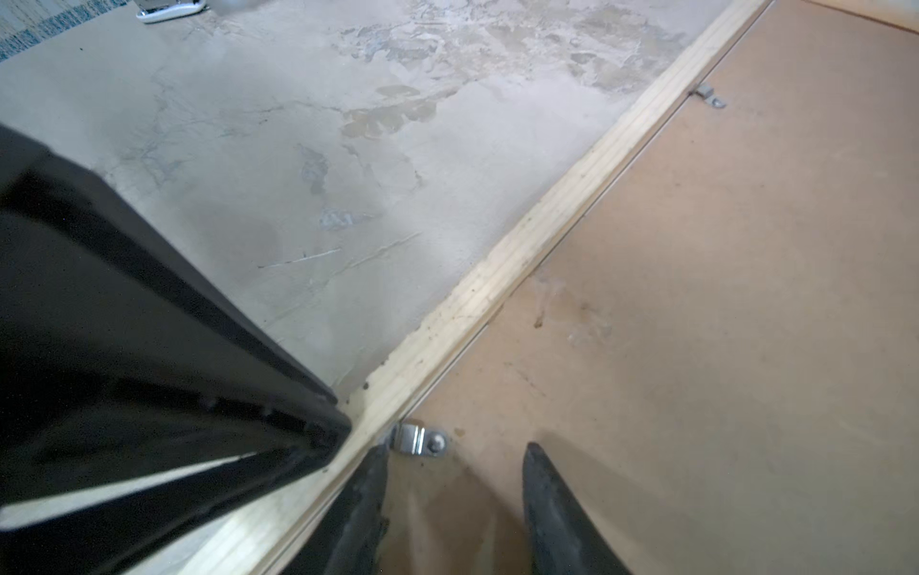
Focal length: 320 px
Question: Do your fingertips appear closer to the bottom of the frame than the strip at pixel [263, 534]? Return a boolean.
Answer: False.

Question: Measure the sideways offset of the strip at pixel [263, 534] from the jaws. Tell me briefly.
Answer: Best guess: 53 millimetres left.

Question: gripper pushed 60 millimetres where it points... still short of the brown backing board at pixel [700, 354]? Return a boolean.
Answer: False

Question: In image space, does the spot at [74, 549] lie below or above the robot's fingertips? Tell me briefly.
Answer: The spot at [74, 549] appears below the robot's fingertips in the photo.

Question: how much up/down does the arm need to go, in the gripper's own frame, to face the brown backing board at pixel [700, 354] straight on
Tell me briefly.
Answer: You need 14 millimetres up.

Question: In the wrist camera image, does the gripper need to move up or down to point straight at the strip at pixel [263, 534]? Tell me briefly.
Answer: Move the hand down.

